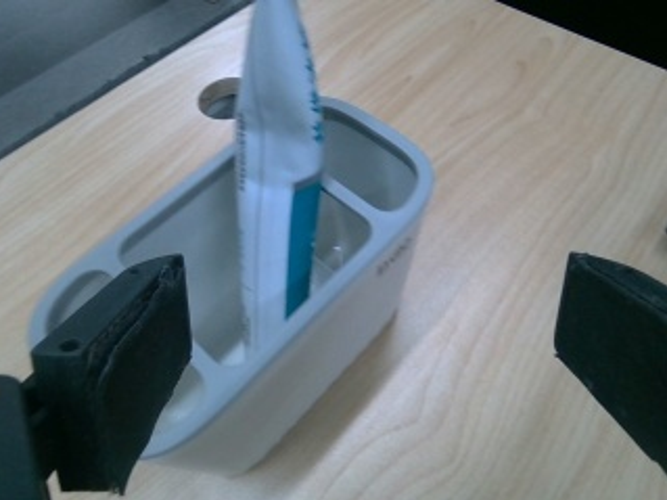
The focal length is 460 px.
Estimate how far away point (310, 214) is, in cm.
16.9
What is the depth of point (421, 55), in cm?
38.3
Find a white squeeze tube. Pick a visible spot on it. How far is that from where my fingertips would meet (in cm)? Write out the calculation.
Where the fingertips would meet: at (363, 281), depth ≈ 11.4 cm
White squeeze tube: at (279, 132), depth ≈ 15.8 cm
Forward = object depth − fingertip depth = 15.8 − 11.4 = 4.4 cm
Right of the fingertips ≈ -2.5 cm
Down from the fingertips ≈ -4.9 cm
Total distance = √(forward² + right² + down²) = √(4.4² + (-2.5)² + (-4.9)²) = 7.0 cm
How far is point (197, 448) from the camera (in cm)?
15.1
